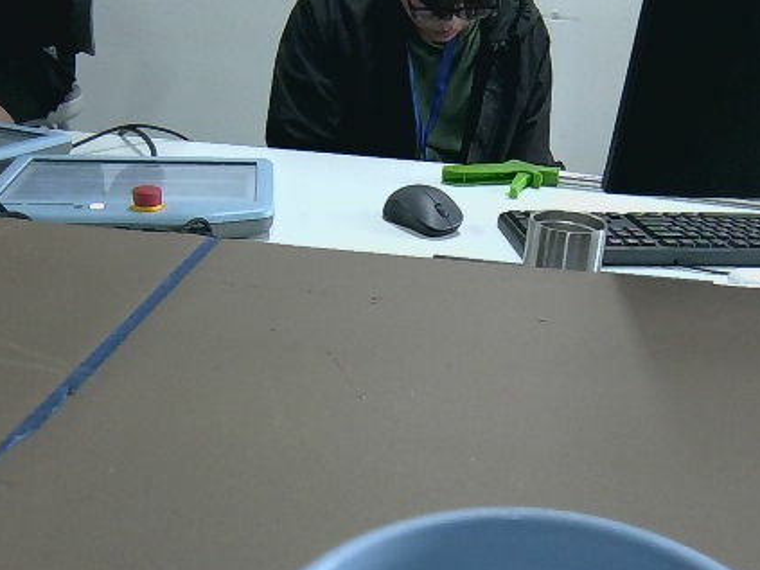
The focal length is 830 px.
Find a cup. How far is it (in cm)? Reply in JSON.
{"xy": [563, 240], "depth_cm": 58.9}
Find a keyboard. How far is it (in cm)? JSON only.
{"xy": [696, 240], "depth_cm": 92.0}
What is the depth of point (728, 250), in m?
0.902
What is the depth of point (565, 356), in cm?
45.4
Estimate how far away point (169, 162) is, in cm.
99.4
